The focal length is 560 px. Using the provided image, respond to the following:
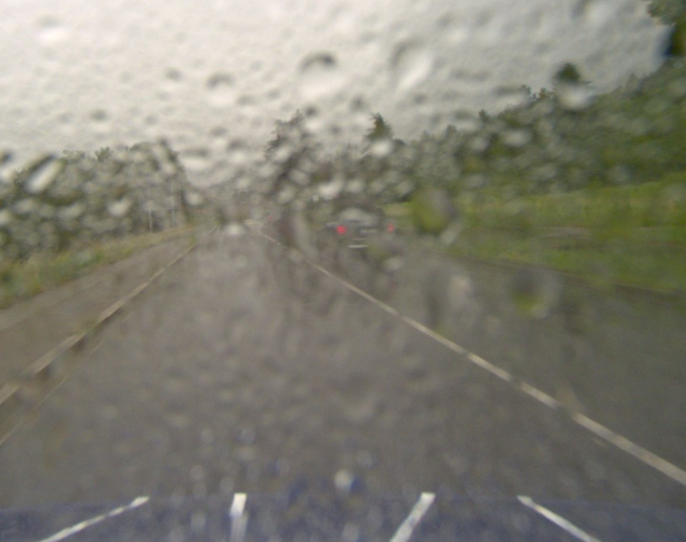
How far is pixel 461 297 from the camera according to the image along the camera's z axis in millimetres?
10118

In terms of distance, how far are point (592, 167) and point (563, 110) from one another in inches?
333

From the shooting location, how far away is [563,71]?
77605 millimetres

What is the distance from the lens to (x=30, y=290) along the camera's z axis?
971cm

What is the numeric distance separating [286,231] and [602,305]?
138 ft

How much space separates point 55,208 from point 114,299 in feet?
157

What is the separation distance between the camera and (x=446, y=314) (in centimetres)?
910

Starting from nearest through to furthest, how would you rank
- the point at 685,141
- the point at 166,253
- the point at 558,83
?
the point at 166,253 → the point at 685,141 → the point at 558,83

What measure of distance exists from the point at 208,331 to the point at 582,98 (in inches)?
3102

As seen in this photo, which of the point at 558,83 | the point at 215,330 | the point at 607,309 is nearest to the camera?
the point at 215,330

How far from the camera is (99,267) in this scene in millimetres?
14364

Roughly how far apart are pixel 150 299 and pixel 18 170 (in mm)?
52562

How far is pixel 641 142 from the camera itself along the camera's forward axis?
74.7m

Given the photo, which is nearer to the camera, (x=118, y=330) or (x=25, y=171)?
(x=118, y=330)

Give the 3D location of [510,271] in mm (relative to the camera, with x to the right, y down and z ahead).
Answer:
(3518, -68, 13509)

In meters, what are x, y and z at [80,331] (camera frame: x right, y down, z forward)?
(-3.60, 0.83, 7.07)

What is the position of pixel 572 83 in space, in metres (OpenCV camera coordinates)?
(28.32, -24.58, 76.77)

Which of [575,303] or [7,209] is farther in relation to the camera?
[7,209]

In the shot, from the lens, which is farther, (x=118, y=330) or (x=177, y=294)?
(x=177, y=294)

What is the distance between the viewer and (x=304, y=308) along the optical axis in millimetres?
9416

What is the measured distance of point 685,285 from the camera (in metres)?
10.2

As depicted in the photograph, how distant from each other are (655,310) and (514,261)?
17.4 ft

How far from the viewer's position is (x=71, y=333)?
693 centimetres
